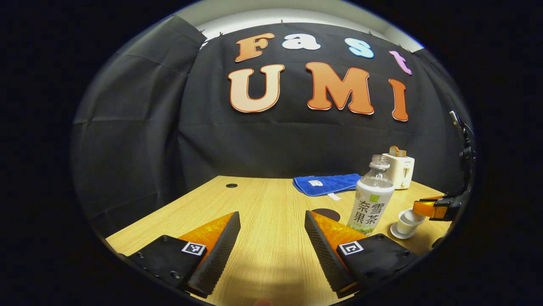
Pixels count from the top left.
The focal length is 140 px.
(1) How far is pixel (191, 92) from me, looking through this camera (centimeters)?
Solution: It's roughly 60.0 centimeters from the lens.
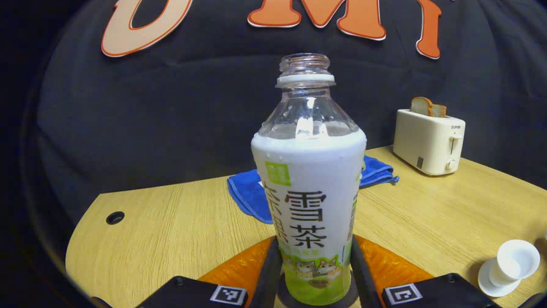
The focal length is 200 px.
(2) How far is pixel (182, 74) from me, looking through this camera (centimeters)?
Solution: It's roughly 34.2 centimeters from the lens.
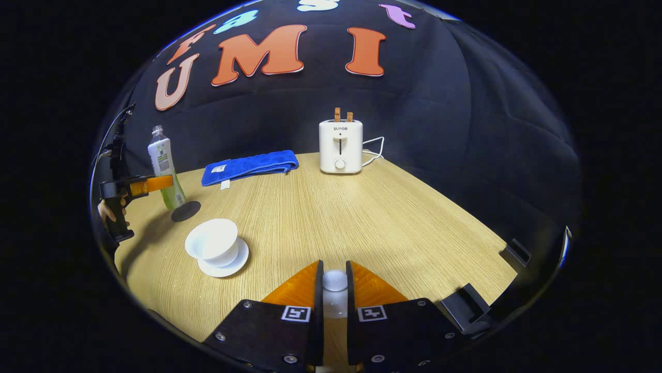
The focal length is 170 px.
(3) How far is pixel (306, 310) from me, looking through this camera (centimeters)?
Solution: It's roughly 6.6 centimeters from the lens.
